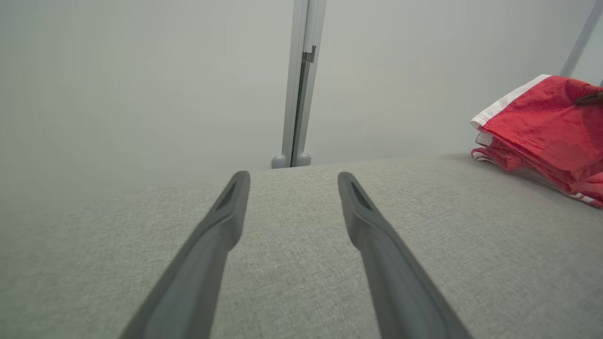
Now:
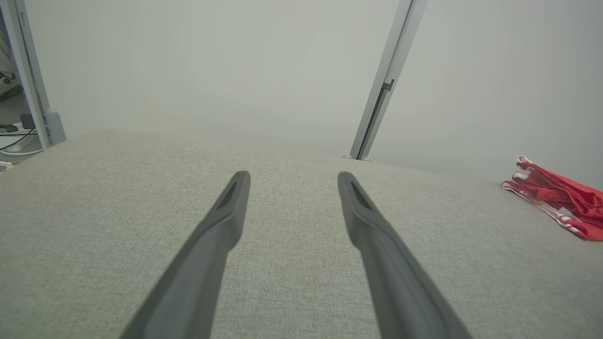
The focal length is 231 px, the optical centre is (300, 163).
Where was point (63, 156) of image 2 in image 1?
out of view
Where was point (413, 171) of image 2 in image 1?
[374, 167]
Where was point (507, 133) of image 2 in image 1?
[443, 93]
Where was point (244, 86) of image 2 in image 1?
[90, 85]
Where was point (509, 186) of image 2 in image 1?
[482, 156]
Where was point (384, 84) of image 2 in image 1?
[304, 53]
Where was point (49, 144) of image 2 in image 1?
out of view
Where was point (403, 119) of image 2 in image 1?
[336, 96]
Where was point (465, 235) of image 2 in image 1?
[514, 286]
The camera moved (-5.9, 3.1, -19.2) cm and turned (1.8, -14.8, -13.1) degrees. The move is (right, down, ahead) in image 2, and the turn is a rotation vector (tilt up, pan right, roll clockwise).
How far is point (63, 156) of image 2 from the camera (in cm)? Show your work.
Same point in image 1: out of view, so can't triangulate
Depth by eye ≈ 32.2 cm
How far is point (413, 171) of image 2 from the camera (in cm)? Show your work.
Same point in image 1: (374, 167)
Lens distortion: small
With the camera's turn undone = (374, 167) rotated by (-1.8, 14.8, 13.1) degrees = (443, 202)
Disparity in y = 202 − 171 = 31 px
Pixels from centre = 202 − 163 = 39 px
Depth = (focal length × move down − pixels from centre × move ahead) / disparity = (231 × 3.1 − 39 × (-19.2)) / 31 = (716.1 − (-748.8)) / 31 = 1464.9 / 31 = 47.3 cm
